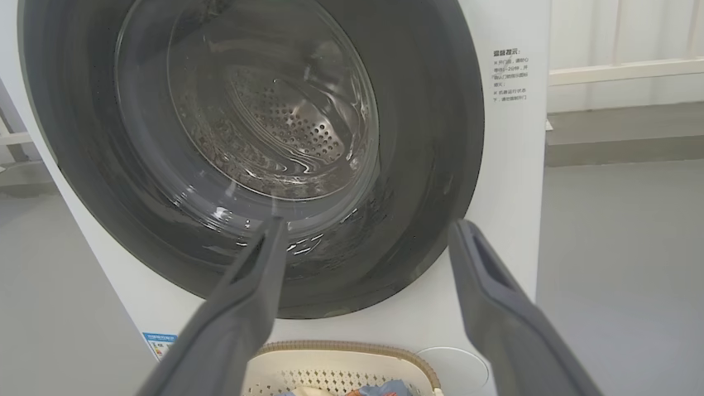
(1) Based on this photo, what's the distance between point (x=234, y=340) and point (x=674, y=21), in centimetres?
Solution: 143
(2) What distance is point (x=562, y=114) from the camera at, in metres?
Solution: 1.31
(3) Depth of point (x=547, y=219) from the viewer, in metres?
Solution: 0.97
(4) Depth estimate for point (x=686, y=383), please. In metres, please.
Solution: 0.56
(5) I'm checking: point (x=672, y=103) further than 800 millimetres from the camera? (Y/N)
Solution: Y
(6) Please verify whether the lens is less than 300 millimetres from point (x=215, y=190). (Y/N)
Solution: N
